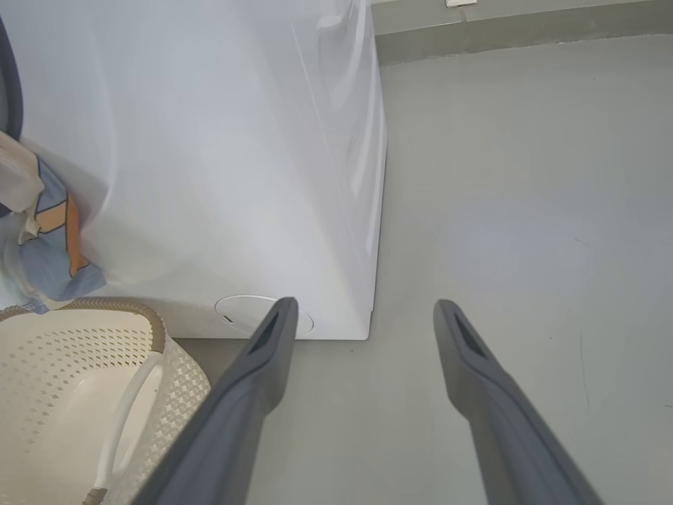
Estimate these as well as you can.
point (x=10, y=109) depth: 220mm.
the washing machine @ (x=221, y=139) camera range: 193mm.
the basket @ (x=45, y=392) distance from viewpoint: 462mm.
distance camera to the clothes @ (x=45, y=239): 274mm.
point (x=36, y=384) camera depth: 452mm.
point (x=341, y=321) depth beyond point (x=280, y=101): 192mm.
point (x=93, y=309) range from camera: 391mm.
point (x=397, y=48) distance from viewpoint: 773mm.
